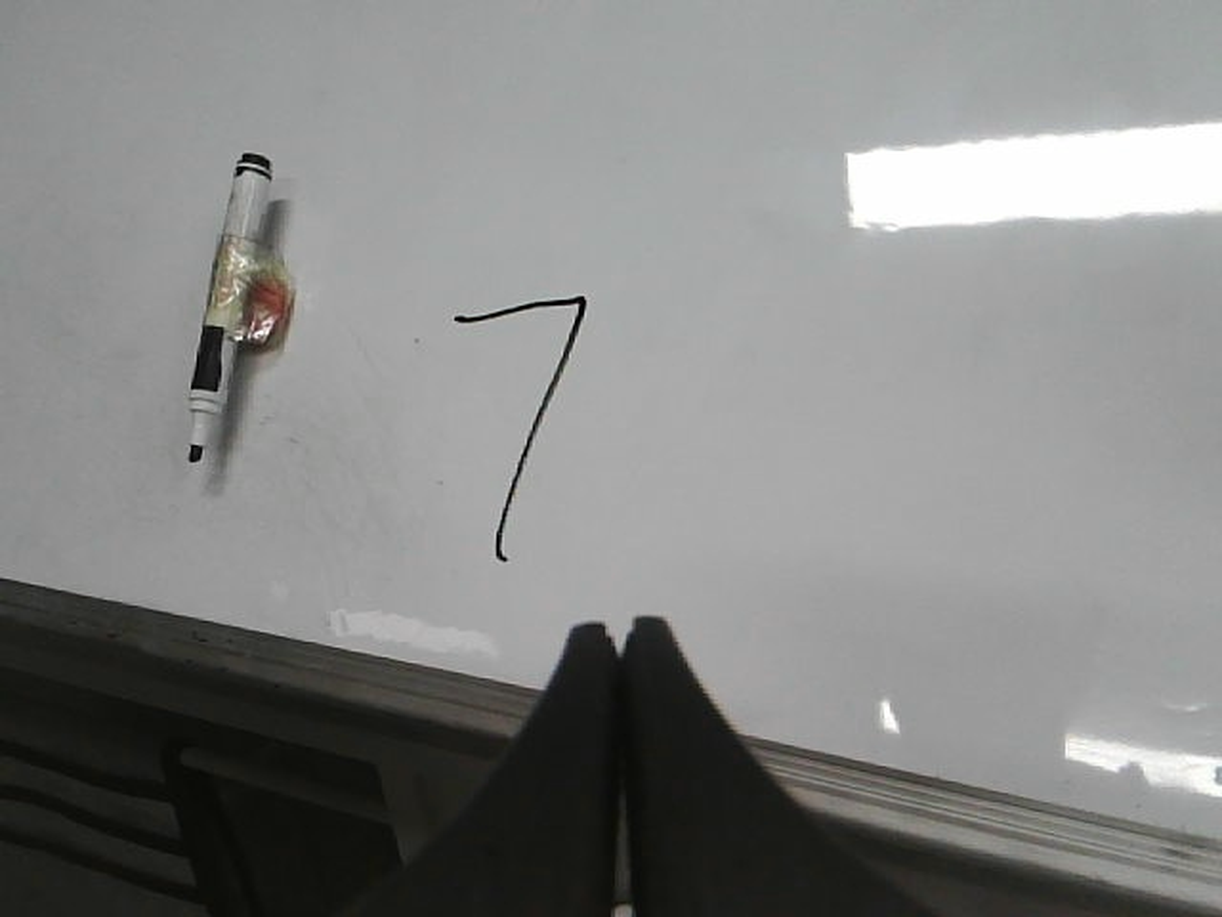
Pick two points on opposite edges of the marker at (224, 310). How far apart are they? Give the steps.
Real span ≈ 14.0 cm
Endpoints: (193, 462), (256, 155)
Apparent span = √((256 - 193)² + (462 - 155)²) = 313 px
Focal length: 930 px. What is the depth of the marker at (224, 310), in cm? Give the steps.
Distance from the camera = focal length × real span / apparent span = 930 × 14.0 / 313 = 41.6 cm
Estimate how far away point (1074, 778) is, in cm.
26.7
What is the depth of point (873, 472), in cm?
31.0
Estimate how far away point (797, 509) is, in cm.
31.7
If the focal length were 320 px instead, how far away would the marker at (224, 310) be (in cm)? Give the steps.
Distance from the camera = focal length × real span / apparent span = 320 × 14.0 / 313 = 14.3 cm
